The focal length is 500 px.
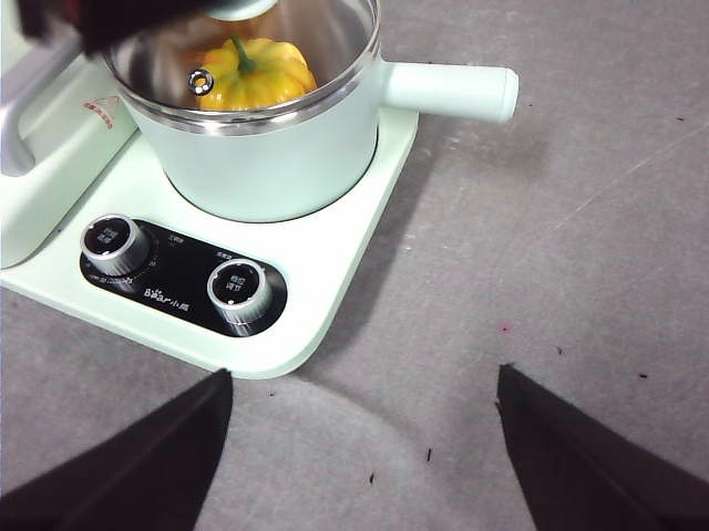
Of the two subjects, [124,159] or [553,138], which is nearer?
[124,159]

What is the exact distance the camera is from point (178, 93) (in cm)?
32.4

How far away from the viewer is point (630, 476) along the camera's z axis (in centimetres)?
7.5

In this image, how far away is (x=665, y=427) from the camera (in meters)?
0.309

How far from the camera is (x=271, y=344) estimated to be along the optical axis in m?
0.282

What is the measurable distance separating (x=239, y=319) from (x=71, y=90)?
19.0 centimetres

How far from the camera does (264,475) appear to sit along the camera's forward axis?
11.79 inches

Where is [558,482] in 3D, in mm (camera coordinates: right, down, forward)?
(35, 40, 90)

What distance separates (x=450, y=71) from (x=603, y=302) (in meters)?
0.191

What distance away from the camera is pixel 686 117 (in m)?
0.435

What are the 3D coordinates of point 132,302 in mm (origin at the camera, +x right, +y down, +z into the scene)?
(-136, 23, 296)

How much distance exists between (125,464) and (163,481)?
0.039ft

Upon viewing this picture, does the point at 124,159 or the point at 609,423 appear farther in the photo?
the point at 124,159

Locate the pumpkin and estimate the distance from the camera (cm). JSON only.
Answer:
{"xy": [254, 74], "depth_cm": 31.6}

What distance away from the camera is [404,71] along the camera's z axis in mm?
297

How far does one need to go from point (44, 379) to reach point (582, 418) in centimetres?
34.7

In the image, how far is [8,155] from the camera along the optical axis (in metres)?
0.288
